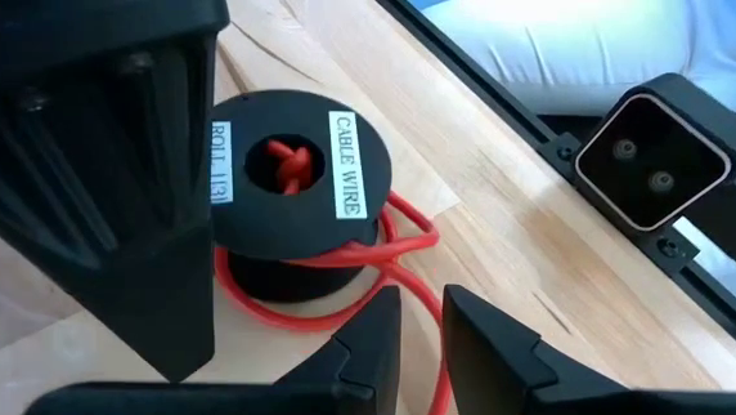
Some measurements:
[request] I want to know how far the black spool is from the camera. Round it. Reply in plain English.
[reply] From the viewpoint of this photo, the black spool is 0.14 meters away.
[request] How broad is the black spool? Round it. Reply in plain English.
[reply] Measured across, the black spool comes to 0.05 meters.
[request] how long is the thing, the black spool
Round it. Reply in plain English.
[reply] The estimate for the length of the black spool is 0.07 meters.
